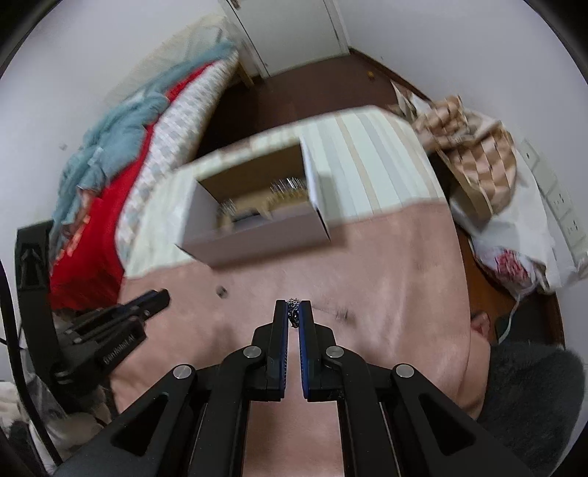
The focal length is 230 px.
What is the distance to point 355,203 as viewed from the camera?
0.28 meters

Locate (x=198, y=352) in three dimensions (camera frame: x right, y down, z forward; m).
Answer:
(-0.125, 0.138, 0.262)

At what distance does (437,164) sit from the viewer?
56.9 cm

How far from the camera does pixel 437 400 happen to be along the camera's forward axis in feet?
0.14

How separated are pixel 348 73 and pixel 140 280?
1.89 metres

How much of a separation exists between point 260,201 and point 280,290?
0.483ft

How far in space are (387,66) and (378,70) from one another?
19.7 cm

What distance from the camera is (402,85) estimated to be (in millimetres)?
1048

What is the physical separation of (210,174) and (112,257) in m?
0.36

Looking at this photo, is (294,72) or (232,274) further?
(294,72)

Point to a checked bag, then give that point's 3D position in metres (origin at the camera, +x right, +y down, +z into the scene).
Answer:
[474,161], at (0.554, -0.266, 0.484)

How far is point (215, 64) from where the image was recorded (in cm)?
109.6

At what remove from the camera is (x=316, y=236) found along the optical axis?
26.3 cm

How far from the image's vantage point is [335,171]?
317 millimetres

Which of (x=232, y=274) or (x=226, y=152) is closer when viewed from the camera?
(x=232, y=274)

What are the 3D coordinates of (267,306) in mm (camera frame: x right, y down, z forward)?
(-29, 67, 261)

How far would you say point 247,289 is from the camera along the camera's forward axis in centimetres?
28.0

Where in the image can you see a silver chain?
(293, 307)

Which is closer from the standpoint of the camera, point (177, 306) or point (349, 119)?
point (177, 306)
